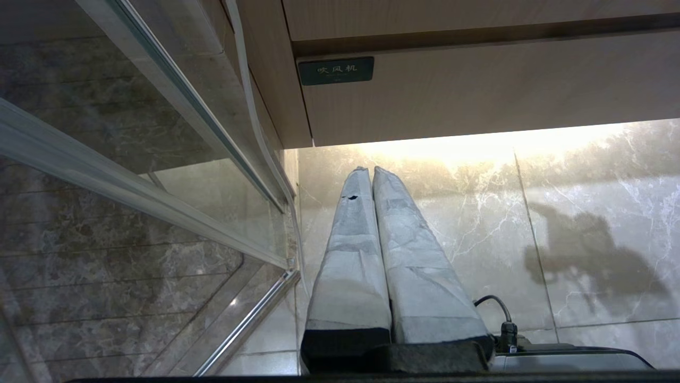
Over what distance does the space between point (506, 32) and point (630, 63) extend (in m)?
0.232

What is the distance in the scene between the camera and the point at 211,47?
32.0cm

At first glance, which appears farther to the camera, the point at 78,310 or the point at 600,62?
the point at 78,310

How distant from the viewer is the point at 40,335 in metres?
0.814

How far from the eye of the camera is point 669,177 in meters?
0.890

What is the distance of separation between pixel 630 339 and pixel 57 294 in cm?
136.8

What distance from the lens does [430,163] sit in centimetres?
92.2

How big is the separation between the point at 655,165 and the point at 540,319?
52.8cm

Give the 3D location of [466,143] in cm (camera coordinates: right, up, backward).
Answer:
(34.3, 15.0, -93.3)

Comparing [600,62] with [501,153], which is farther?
[501,153]

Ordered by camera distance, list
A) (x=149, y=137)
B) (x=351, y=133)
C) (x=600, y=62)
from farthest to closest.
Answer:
(x=351, y=133)
(x=600, y=62)
(x=149, y=137)

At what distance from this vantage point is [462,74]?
49.3 cm

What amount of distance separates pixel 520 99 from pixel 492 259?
0.426 meters

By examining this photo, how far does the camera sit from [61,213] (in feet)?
2.895

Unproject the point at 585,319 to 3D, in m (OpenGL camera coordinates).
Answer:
(0.580, -0.286, -0.804)

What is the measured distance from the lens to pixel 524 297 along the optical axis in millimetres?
823

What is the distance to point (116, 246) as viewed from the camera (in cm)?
85.7

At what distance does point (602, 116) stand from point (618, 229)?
0.358 m

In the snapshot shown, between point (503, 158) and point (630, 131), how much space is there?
363mm

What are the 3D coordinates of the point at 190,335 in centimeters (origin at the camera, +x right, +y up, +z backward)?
(-34.9, -32.0, -80.0)

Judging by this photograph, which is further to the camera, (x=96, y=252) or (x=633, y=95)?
(x=96, y=252)

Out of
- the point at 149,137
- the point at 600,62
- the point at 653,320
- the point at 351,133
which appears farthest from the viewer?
the point at 653,320

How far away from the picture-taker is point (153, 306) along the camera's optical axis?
2.672 feet
